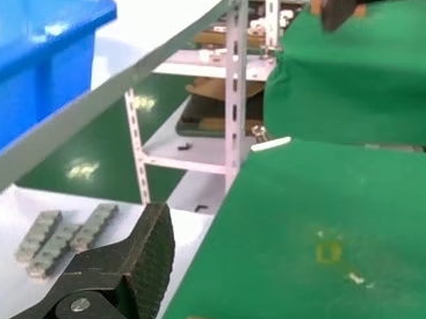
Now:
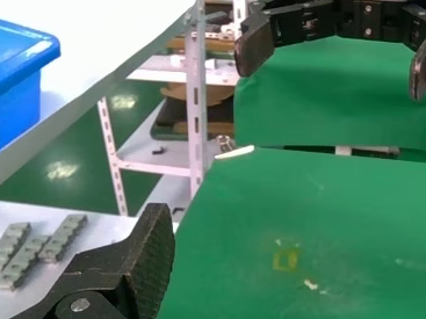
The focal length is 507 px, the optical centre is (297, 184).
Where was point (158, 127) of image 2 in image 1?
[183, 123]
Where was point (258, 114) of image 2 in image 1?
[290, 107]
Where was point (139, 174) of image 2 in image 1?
[164, 170]
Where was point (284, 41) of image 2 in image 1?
out of view
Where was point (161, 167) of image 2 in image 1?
[187, 163]
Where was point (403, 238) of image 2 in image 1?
out of view
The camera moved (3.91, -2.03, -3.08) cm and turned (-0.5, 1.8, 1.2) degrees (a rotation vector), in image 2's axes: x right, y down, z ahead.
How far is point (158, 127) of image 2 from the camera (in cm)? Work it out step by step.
Same point in image 1: (183, 123)
Lens distortion: small
With the camera's turn undone = (183, 123) rotated by (0.5, -1.8, -1.2) degrees = (165, 121)
Parallax in x = 165 − 158 = 7 px, too small to triangulate
Estimated depth ≈ 185.4 cm
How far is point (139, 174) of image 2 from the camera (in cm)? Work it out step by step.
Same point in image 1: (164, 170)
Lens distortion: small
With the camera's turn undone = (164, 170) rotated by (0.5, -1.8, -1.2) degrees = (146, 168)
Parallax in x = 146 − 139 = 7 px, too small to triangulate
Estimated depth ≈ 228.8 cm
